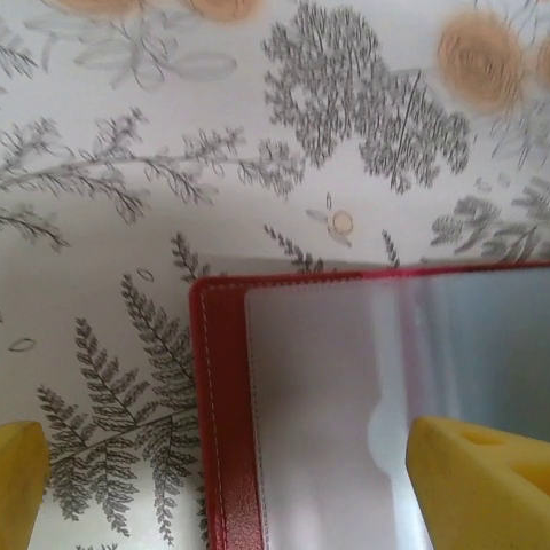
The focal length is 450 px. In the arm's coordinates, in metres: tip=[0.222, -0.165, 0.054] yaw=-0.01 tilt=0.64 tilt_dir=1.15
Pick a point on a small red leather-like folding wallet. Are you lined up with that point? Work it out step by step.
Small red leather-like folding wallet: at (320, 366)
Spot straight below the gripper: (194, 412)
Error right in the picture ≈ 0.039 m
Error up in the picture ≈ 0.011 m
Picture right, in the arm's axes = (cos(yaw), sin(yaw)) = (cos(-0.01), sin(-0.01)) = (1.000, -0.010)
Picture up, in the arm's axes = (-sin(yaw), cos(yaw)) = (0.010, 1.000)
Move = error right × picture right + error up × picture up = 0.039 × (1.000, -0.010) + 0.011 × (0.010, 1.000) = (0.039, 0.011) m
New position = tip + move = (0.222, -0.165) + (0.039, 0.011) = (0.261, -0.154) m
Length of the move = √(0.039² + 0.011²) = 0.041 m
Lined up (within 0.02 m)? 0.041 ≥ 0.02, so no
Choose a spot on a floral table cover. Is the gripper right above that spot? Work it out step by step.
Floral table cover: at (68, 159)
Spot straight below the gripper: (194, 412)
Error right in the picture ≈ -0.036 m
Error up in the picture ≈ 0.074 m
Picture right, in the arm's axes = (cos(yaw), sin(yaw)) = (cos(-0.01), sin(-0.01)) = (1.000, -0.010)
Picture up, in the arm's axes = (-sin(yaw), cos(yaw)) = (0.010, 1.000)
Move = error right × picture right + error up × picture up = -0.036 × (1.000, -0.010) + 0.074 × (0.010, 1.000) = (-0.035, 0.074) m
New position = tip + move = (0.222, -0.165) + (-0.035, 0.074) = (0.187, -0.091) m
Length of the move = √((-0.035)² + 0.074²) = 0.082 m
Lined up (within 0.02 m)? 0.082 ≥ 0.02, so no
